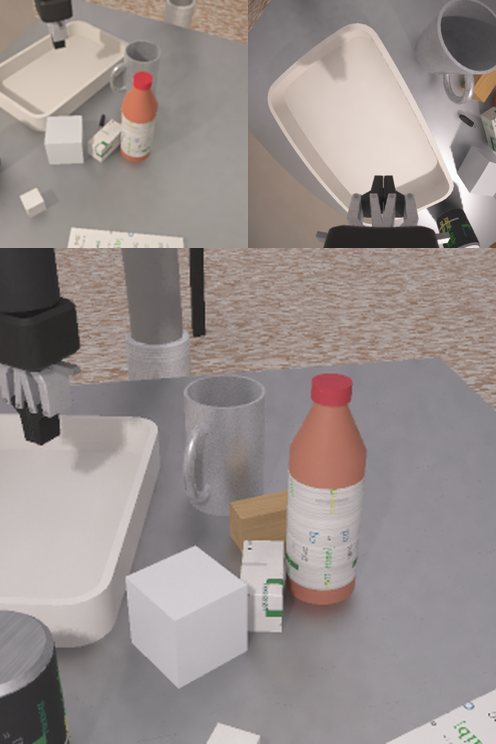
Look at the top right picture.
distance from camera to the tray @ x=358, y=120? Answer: 25.1 cm
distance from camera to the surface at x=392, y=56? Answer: 22.0 cm
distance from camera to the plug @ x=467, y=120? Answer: 22.6 cm
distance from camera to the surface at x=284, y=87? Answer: 23.9 cm
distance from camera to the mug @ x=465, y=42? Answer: 17.5 cm
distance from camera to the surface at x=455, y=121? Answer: 23.9 cm
